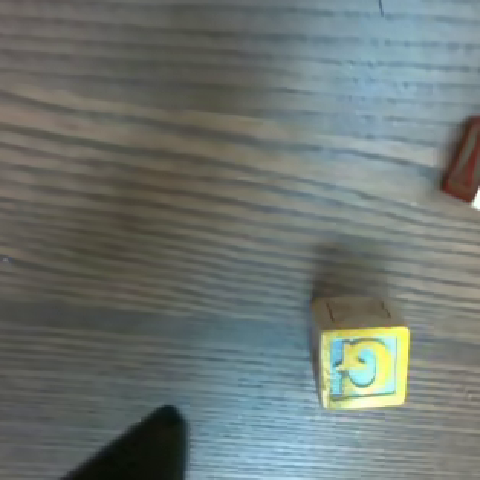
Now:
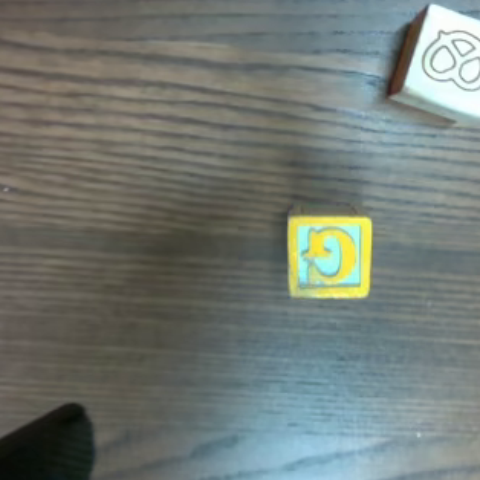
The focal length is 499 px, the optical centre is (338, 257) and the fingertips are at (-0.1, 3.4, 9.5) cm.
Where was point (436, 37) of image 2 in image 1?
out of view
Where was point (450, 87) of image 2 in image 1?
out of view
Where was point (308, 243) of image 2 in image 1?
[341, 355]
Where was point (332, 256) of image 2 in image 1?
[366, 367]
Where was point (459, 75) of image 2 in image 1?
out of view
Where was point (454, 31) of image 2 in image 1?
out of view
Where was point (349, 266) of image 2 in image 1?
[384, 377]
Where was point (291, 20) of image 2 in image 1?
[347, 102]
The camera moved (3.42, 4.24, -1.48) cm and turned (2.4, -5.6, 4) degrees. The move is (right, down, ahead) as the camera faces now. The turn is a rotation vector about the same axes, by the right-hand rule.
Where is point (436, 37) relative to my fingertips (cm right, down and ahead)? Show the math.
In image 1: out of view, so can't triangulate
Depth by eye ≈ 16.2 cm
Right of the camera = (x - centre x) * depth / focal length = (436 - 338) * 16.2 / 499 = 3.2 cm
Down from the camera = (y - centre y) * depth / focal length = (37 - 257) * 16.2 / 499 = -7.1 cm
From the fingertips = (right, down, depth) - fingertips = (3.2, -7.1, 16.2) - (-0.1, 3.4, 9.5) = (3.3, -10.5, 6.7) cm
Between the fingers? no
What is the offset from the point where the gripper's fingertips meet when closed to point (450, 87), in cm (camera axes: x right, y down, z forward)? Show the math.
In image 1: out of view, so can't triangulate
Depth by eye ≈ 16.6 cm
Right of the camera = (x - centre x) * depth / focal length = (450 - 338) * 16.6 / 499 = 3.7 cm
Down from the camera = (y - centre y) * depth / focal length = (87 - 257) * 16.6 / 499 = -5.7 cm
From the fingertips = (right, down, depth) - fingertips = (3.7, -5.7, 16.6) - (-0.1, 3.4, 9.5) = (3.8, -9.1, 7.1) cm
Between the fingers? no
